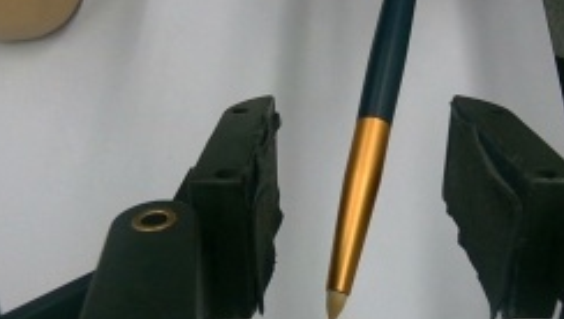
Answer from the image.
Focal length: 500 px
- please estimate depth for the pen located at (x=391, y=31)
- 12.8cm
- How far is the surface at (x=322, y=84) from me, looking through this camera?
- 23.8cm
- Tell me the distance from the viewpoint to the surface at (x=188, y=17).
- 26.2cm
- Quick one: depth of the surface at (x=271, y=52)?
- 24.8cm
